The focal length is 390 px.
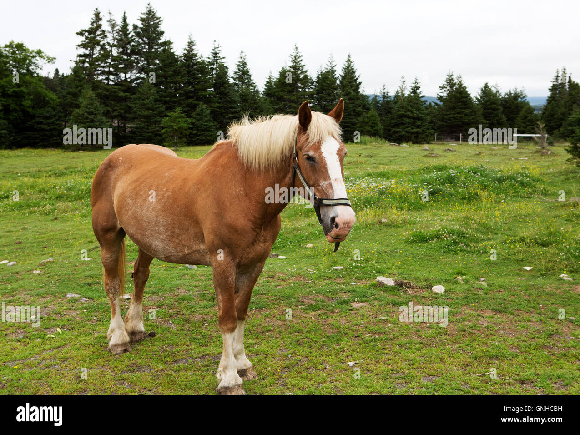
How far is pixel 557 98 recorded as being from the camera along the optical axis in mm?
58382

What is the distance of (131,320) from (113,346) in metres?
0.53

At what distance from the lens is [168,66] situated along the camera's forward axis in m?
40.8

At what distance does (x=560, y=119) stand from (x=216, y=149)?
57684mm

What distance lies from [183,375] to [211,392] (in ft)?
1.92

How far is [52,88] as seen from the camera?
57.8 meters

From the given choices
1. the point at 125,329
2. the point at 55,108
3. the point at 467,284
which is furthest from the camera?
the point at 55,108

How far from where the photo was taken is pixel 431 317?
6536 millimetres

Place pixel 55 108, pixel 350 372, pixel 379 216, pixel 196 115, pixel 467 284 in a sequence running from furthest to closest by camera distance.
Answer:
pixel 55 108 → pixel 196 115 → pixel 379 216 → pixel 467 284 → pixel 350 372

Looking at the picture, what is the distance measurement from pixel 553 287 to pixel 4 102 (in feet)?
170

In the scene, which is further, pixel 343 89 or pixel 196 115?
pixel 343 89

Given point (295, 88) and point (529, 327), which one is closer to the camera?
point (529, 327)

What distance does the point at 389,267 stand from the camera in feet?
29.2

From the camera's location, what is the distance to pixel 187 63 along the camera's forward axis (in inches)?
1638

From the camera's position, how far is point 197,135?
3842 centimetres

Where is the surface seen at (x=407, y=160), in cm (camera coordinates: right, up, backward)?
(726, 350, -2404)

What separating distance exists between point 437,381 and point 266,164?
3264mm

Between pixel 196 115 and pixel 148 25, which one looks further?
pixel 148 25

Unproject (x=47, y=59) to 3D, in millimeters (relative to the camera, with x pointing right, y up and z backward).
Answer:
(-30115, 19617, -48290)

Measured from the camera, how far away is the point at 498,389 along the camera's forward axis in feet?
14.5

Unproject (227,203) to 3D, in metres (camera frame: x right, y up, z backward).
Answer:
(-0.71, 0.16, -4.40)

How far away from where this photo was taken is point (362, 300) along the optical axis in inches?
289

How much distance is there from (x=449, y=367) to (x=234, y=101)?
133 ft
